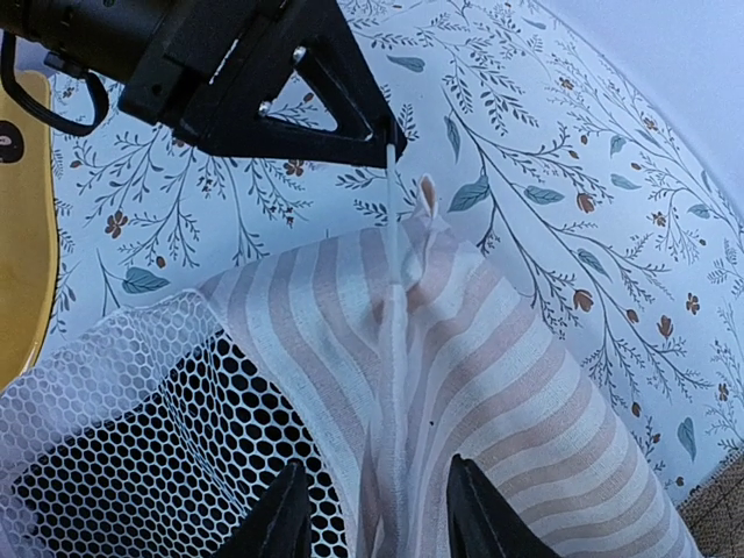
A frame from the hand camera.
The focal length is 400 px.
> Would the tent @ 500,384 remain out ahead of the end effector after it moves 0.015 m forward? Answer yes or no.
Yes.
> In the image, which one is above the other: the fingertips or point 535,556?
The fingertips.
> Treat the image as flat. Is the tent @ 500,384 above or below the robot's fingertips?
Above.
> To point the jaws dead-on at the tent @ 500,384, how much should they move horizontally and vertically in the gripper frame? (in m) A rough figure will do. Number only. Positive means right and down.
0.04, 0.00
